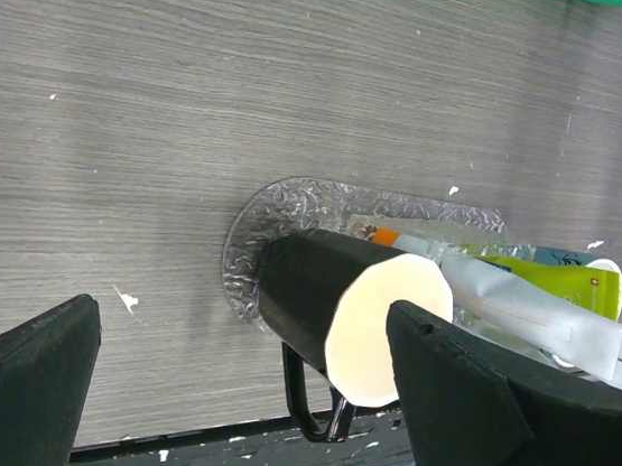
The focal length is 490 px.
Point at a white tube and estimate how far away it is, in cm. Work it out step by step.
Location: (527, 313)
Endpoints: (526, 339), (547, 292)
Apparent span = √((547 − 526)² + (339 − 292)²) = 51 px
Physical span ≈ 2.9 cm
Distance = focal length × physical span ÷ apparent span = 490 × 2.9 ÷ 51 = 27.9 cm
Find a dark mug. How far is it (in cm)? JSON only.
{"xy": [359, 328], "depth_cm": 24.1}
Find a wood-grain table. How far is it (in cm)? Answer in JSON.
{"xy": [55, 110], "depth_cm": 26.4}
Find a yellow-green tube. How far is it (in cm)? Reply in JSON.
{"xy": [564, 283], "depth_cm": 27.8}
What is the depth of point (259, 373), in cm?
36.4
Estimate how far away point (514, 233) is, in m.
0.455
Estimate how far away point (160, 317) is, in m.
0.319
